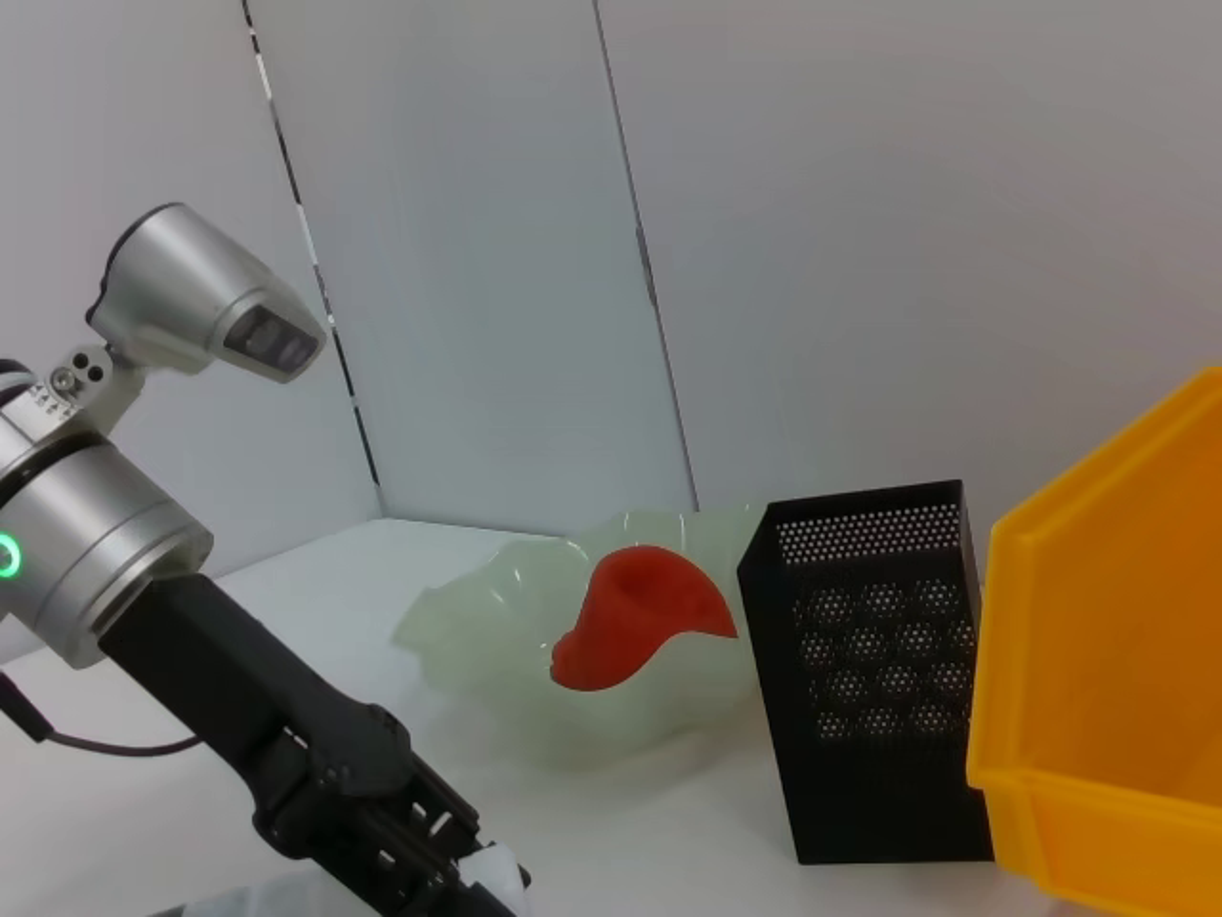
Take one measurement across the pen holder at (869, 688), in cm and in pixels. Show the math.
True size ≈ 12.8 cm
Opposite edges: (846, 493), (892, 863)
Apparent size = √((892 - 846)² + (863 - 493)²) = 373 px
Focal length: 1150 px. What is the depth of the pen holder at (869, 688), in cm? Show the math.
Depth = focal length × true size / apparent size = 1150 × 12.8 / 373 = 39.5 cm
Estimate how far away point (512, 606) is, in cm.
61.3
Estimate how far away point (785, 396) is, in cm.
64.5
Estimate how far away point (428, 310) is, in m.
0.88
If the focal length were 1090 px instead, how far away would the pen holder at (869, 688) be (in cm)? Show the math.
Depth = focal length × true size / apparent size = 1090 × 12.8 / 373 = 37.4 cm
